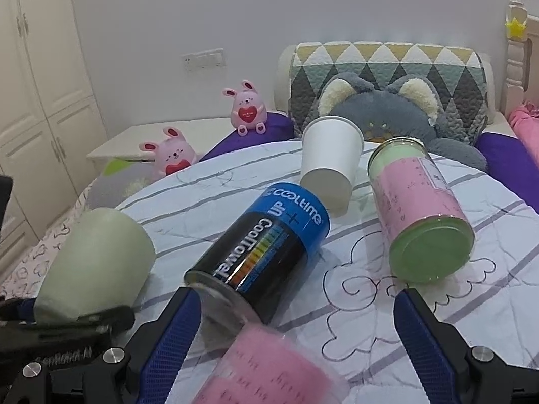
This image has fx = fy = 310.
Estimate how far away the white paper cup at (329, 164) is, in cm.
32.1
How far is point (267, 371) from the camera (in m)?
0.13
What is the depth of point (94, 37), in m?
1.33
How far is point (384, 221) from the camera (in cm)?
23.2
